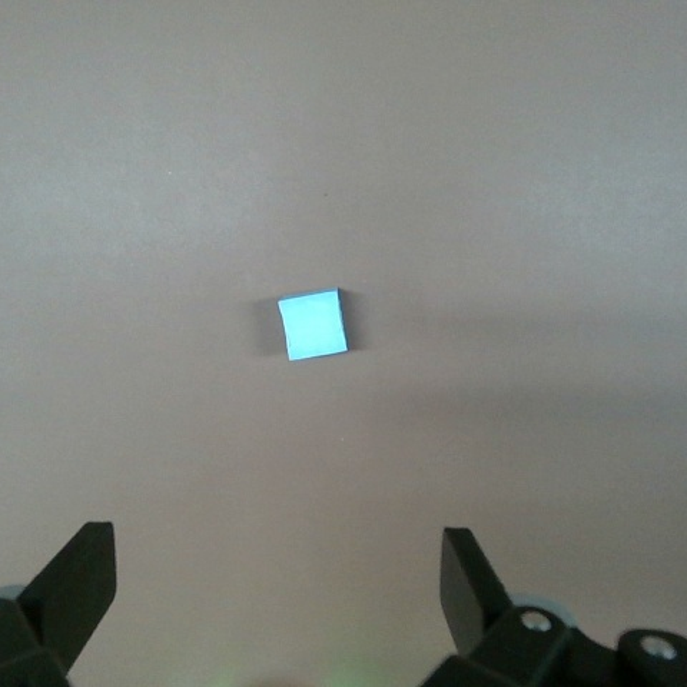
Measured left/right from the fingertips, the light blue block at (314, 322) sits 1 centimeter to the right.
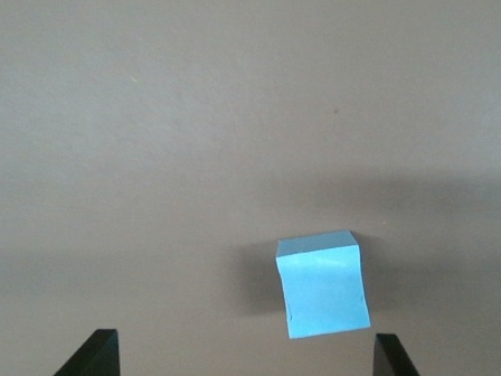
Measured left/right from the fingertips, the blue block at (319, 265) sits 4 centimeters to the right.
